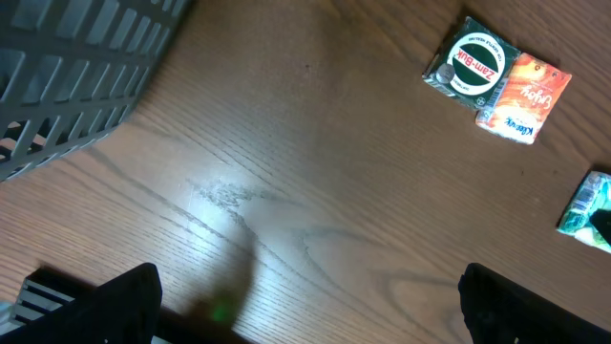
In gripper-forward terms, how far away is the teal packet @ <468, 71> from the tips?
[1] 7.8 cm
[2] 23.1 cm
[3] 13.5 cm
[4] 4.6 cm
[2]
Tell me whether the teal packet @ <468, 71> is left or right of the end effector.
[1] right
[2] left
[1]
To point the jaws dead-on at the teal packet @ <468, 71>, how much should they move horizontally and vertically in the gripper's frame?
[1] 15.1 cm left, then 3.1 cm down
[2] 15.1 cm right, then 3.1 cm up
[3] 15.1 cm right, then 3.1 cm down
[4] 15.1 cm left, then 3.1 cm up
[2]
